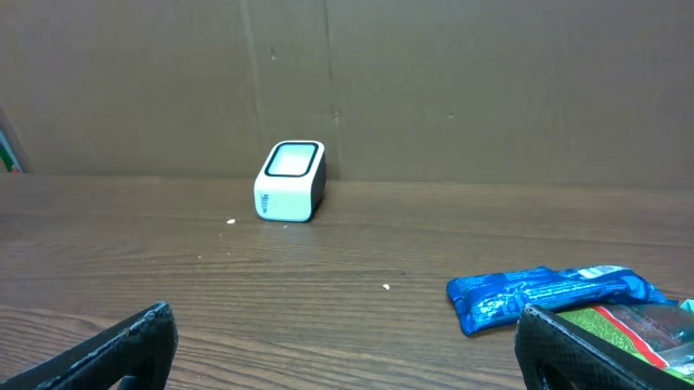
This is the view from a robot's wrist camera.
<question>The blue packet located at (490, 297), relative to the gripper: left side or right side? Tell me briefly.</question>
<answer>The blue packet? right.</answer>
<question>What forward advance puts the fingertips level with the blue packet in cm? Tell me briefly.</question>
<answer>18.0 cm ahead.</answer>
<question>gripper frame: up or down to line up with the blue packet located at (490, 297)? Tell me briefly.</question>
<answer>Go down.</answer>
